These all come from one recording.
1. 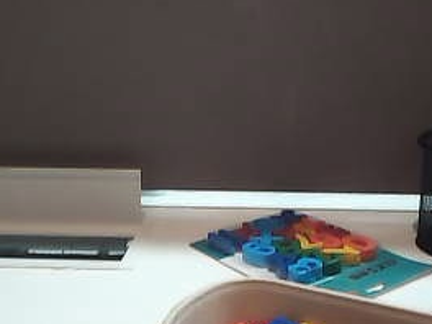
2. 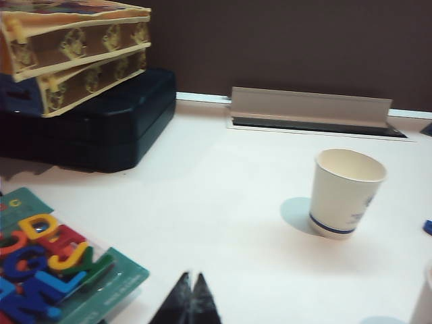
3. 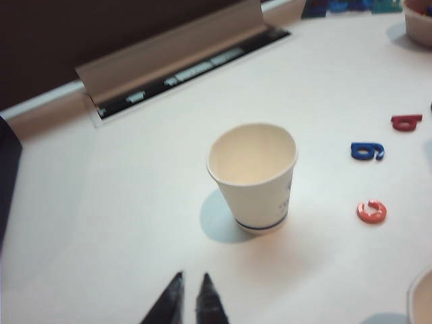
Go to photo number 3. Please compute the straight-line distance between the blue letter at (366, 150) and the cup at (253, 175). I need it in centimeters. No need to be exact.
13 centimetres.
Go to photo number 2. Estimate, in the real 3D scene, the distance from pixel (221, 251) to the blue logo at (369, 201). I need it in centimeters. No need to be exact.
16 centimetres.
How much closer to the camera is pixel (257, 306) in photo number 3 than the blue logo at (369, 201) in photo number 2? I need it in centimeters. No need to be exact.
8 centimetres.
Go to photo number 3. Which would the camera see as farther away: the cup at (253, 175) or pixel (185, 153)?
Pixel (185, 153).
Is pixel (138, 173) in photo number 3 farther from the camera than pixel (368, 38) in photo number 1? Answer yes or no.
No.
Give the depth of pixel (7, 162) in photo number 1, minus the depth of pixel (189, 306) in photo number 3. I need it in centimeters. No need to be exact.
52 centimetres.
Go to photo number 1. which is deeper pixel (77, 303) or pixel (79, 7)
Pixel (79, 7).
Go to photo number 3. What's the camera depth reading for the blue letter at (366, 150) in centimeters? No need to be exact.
33 centimetres.
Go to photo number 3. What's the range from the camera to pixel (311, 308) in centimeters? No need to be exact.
23 centimetres.
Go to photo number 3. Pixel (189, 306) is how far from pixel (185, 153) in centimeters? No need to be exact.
19 centimetres.
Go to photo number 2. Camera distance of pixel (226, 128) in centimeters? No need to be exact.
60 centimetres.
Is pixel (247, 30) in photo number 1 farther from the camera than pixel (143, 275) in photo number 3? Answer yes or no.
Yes.
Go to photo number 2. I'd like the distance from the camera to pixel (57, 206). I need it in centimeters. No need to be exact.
35 centimetres.
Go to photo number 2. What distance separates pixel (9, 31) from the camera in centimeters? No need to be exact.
28 centimetres.
